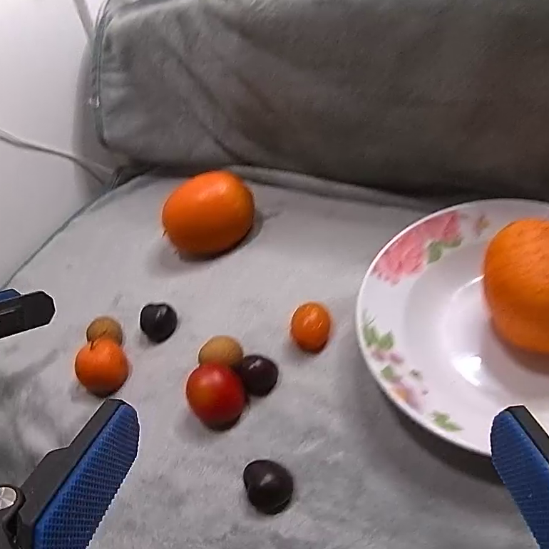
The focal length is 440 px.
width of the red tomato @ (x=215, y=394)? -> 1.4 in.
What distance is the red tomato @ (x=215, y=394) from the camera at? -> 8.7 in.
